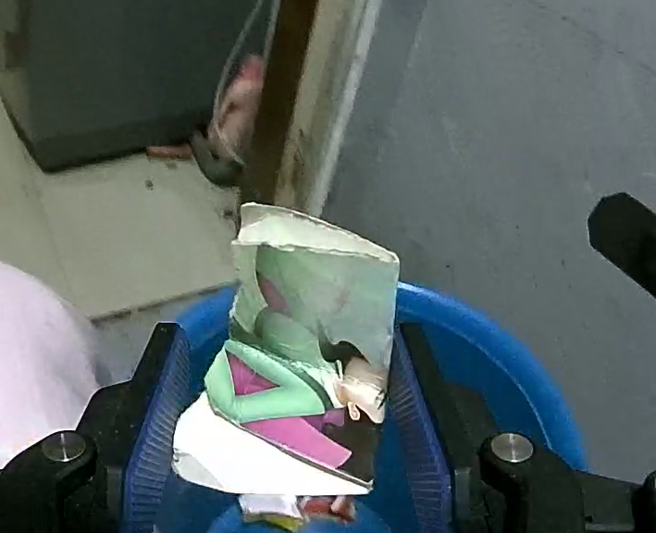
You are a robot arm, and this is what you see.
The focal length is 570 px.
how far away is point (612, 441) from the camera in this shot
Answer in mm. 669mm
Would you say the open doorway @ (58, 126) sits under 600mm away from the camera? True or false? False
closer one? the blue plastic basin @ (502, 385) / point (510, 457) Point (510, 457)
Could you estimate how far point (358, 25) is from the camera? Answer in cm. 71.3cm
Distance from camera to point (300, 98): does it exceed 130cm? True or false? False
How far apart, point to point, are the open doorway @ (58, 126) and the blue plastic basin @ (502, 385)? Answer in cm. 92.3cm
